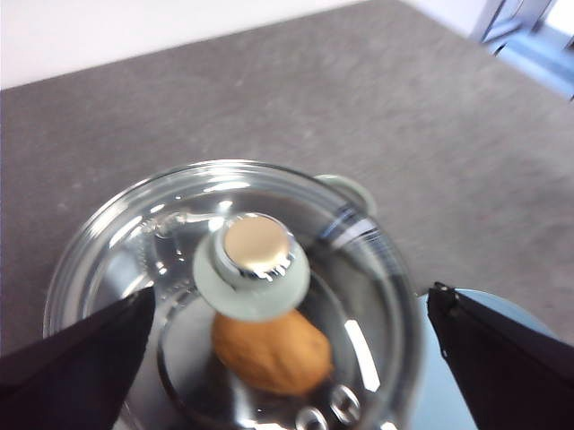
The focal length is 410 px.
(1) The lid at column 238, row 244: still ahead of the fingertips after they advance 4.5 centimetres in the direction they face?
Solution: Yes.
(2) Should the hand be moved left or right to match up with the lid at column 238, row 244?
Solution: Relative to the gripper, the lid at column 238, row 244 is on the left.
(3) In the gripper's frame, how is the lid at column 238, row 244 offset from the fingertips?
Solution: Using the gripper's own axes, the move from the fingertips to the lid at column 238, row 244 is 3.2 centimetres left, 2.6 centimetres down and 9.9 centimetres forward.
